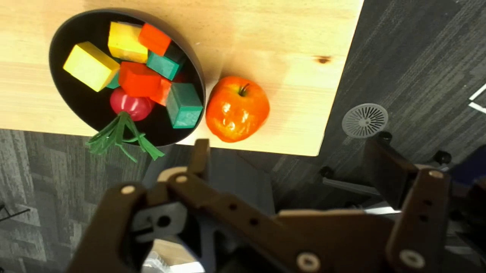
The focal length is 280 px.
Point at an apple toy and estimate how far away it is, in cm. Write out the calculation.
Pixel: (237, 109)
Edge pixels: (227, 142), (248, 79)
Apparent span = sqrt((248 - 227)**2 + (142 - 79)**2) = 66 px
Physical span ~ 8.8 cm
Depth = focal length * physical span / apparent span = 280 * 8.8 / 66 = 37.3 cm
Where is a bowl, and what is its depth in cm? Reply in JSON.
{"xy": [83, 104], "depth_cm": 36.9}
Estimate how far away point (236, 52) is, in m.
0.368
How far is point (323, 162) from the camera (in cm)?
174.8
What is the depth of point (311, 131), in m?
0.447
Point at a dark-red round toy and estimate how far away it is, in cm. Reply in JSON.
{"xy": [131, 104], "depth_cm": 36.0}
